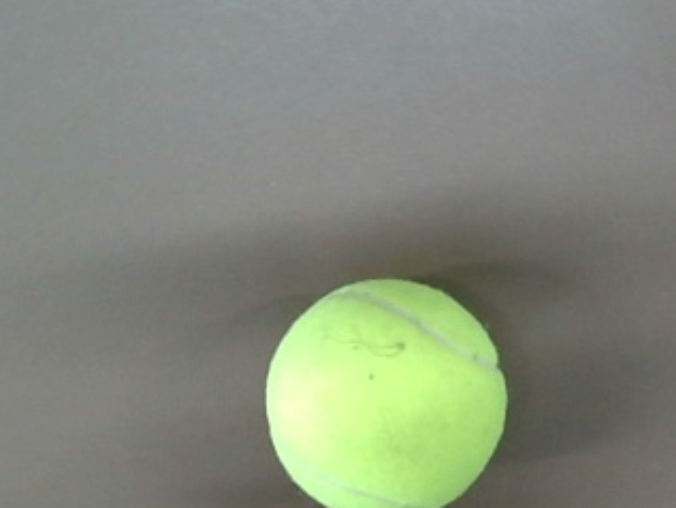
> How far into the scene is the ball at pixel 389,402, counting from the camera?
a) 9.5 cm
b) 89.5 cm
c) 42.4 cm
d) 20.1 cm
d)
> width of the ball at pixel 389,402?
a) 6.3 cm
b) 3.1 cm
a)
